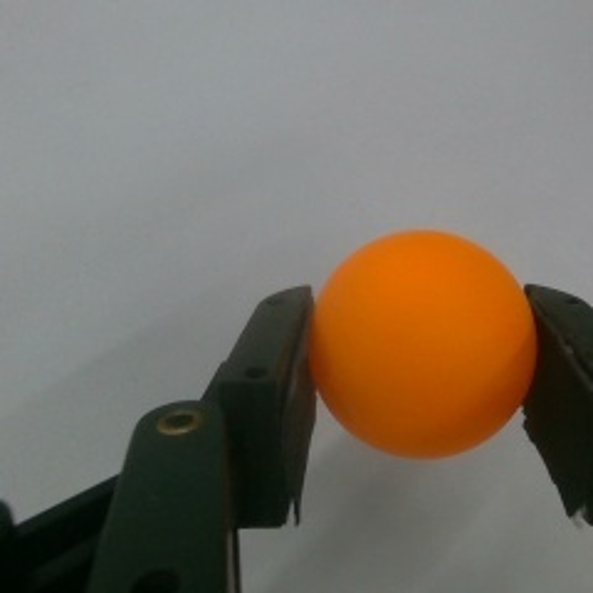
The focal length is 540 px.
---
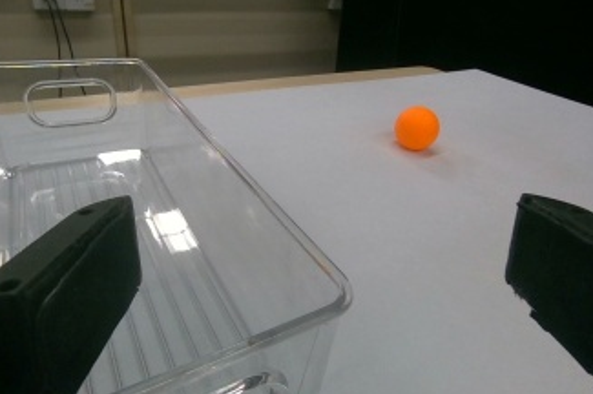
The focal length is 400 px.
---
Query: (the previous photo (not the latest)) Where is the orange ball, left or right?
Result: right
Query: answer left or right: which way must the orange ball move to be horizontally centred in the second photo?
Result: left
